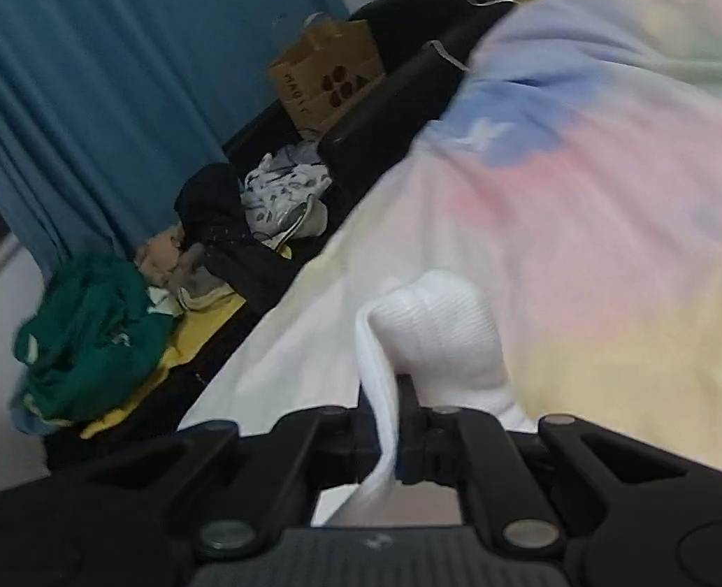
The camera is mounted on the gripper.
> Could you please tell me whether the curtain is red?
No, the curtain is not red.
> Checking: how far is the green garment @ column 93, row 332 from my camera right now (inches)?
43.2 inches.
> How much distance separates the camera from the surface at column 73, row 0 (inches)?
47.0 inches.
> Which sits in front relative to the camera, the surface at column 262, row 378 or the surface at column 10, row 132?
The surface at column 262, row 378.
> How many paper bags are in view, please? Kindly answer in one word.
One
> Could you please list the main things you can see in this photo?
There is a black gripper holding white ribbed fabric, a pastel bedspread, a pile of clothes, a brown paper bag and a blue curtain.
